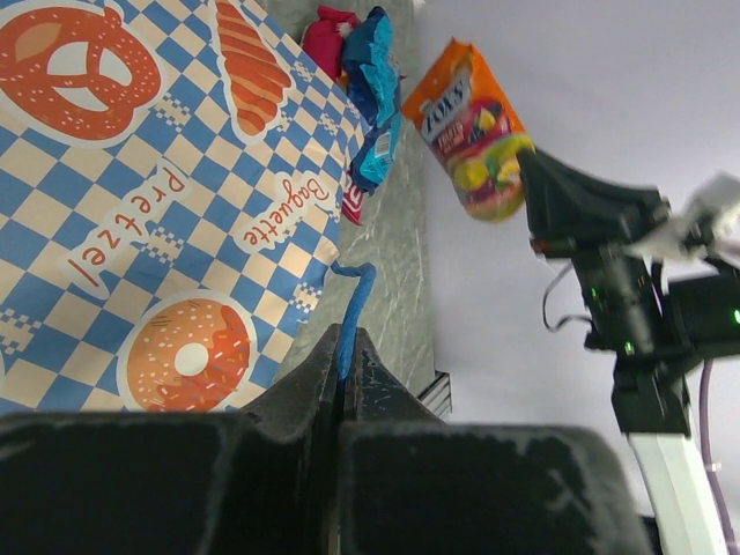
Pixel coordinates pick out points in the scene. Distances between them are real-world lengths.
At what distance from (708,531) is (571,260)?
0.293m

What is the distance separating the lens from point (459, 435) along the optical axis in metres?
0.033

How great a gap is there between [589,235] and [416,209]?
445mm

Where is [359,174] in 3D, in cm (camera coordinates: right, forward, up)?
(-1.2, 56.8, 13.4)

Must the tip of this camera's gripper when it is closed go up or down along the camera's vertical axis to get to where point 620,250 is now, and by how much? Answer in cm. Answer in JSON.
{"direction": "up", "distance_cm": 4.4}

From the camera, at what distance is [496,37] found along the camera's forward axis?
74.2 centimetres

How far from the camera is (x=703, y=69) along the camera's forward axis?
609 mm

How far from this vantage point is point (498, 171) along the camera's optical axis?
44.2cm

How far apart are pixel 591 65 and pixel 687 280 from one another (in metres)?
0.449

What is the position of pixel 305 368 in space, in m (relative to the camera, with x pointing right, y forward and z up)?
(-0.014, 0.104, -0.020)

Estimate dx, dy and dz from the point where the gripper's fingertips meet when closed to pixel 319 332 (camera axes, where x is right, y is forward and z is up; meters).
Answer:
(-0.066, 0.454, -0.050)

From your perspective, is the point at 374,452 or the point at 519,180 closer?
the point at 374,452

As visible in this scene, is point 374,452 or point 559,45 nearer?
point 374,452

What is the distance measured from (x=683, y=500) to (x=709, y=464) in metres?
0.052

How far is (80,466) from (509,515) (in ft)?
0.100

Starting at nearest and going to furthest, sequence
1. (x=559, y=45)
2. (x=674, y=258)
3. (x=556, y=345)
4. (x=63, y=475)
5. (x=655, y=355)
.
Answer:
(x=63, y=475), (x=674, y=258), (x=655, y=355), (x=559, y=45), (x=556, y=345)

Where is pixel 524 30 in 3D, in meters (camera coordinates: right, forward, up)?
(0.249, 0.717, 0.400)

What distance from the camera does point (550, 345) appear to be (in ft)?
2.691

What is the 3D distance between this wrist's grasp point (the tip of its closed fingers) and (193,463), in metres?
0.116

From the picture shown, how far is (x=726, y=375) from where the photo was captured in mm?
690

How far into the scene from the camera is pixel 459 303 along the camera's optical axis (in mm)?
899

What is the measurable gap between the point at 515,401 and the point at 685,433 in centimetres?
49.5

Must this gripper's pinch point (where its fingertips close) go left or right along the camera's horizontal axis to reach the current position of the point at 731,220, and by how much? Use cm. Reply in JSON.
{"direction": "right", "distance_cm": 24.5}

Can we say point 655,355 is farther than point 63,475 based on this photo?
Yes

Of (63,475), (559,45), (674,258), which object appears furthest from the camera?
(559,45)

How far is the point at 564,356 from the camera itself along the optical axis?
0.812 metres

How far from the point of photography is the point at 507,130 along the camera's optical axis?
0.418 meters
